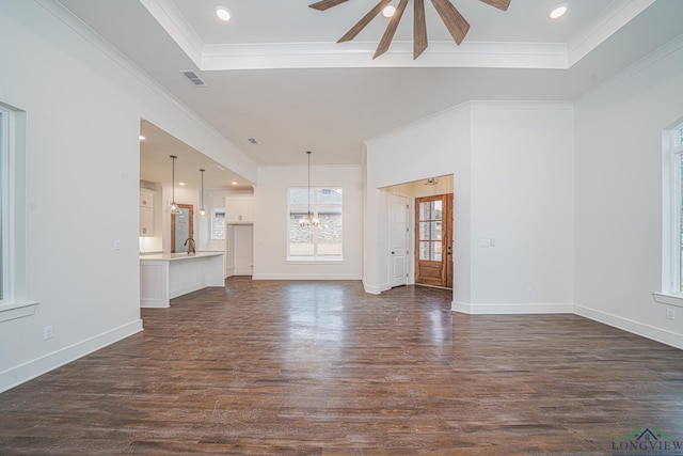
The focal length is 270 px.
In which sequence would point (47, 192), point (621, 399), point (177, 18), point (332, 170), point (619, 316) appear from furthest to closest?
point (332, 170) → point (619, 316) → point (177, 18) → point (47, 192) → point (621, 399)

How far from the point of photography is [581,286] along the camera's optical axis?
4328 millimetres

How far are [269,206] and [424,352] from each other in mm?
6561

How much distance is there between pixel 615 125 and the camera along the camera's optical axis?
3.79 meters

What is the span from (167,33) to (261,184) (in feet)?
18.3

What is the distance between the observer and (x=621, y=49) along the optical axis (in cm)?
322

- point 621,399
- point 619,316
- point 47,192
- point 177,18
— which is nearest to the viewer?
point 621,399

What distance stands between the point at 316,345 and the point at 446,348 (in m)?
1.50

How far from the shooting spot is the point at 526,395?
2180 millimetres

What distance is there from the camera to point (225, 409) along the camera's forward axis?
2006 millimetres

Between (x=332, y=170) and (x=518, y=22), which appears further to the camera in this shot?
(x=332, y=170)

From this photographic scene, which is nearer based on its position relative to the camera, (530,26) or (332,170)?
(530,26)

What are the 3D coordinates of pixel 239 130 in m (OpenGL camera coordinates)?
(-2.09, 1.99, -5.55)

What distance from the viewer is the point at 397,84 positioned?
388 cm

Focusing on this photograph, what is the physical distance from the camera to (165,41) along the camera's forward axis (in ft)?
9.95

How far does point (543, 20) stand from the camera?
315cm

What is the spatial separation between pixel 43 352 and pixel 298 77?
4.03 metres

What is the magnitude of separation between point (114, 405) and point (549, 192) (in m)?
6.04

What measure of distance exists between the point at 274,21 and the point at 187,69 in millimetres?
1337

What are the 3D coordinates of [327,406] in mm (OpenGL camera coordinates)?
(-109, -1348, -2047)

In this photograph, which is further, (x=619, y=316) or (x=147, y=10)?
(x=619, y=316)

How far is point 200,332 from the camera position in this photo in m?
3.61

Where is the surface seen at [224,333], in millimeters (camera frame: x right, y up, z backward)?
(-1545, -1397, -3576)
